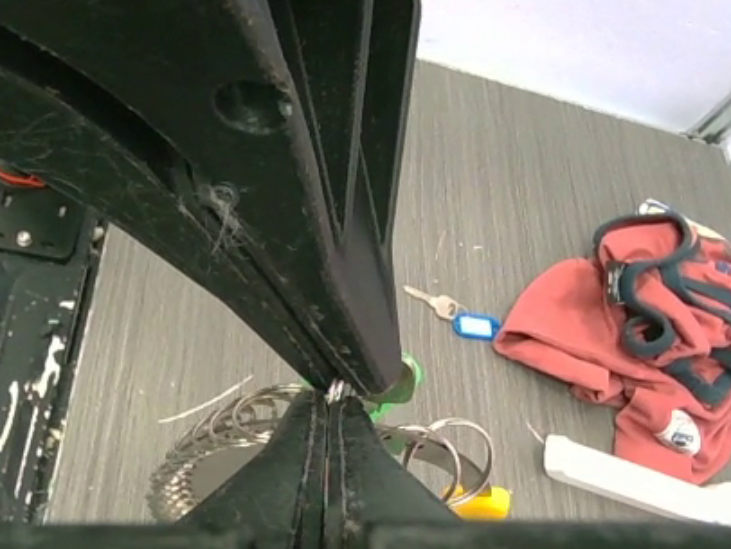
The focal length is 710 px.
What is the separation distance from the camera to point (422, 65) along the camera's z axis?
31.40 inches

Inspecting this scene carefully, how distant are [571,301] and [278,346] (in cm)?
57.1

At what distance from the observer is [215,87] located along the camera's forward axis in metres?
0.077

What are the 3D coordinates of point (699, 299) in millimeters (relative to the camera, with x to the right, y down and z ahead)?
(298, 23, 641)

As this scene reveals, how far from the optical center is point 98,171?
0.299ft

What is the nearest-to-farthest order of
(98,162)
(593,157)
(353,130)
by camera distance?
(98,162) < (353,130) < (593,157)

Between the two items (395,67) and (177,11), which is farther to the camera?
(395,67)

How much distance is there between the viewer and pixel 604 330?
0.646 meters

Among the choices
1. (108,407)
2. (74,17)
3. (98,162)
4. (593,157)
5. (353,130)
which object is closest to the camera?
(74,17)

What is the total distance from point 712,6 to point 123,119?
882 mm

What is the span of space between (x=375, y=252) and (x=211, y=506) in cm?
6.5

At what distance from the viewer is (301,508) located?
0.275 ft

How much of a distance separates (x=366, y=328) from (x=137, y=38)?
0.071 metres

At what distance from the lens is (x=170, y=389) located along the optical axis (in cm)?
50.5

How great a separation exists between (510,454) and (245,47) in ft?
1.796

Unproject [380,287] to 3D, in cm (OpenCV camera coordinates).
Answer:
(0.3, 0.3, 13.8)

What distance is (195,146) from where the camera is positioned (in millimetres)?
87

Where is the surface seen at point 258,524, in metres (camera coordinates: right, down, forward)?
(-0.012, 0.028, 0.078)

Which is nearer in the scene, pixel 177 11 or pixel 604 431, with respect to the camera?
pixel 177 11

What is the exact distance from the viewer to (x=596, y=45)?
860 mm

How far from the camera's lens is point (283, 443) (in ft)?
0.359

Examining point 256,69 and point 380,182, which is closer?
point 256,69
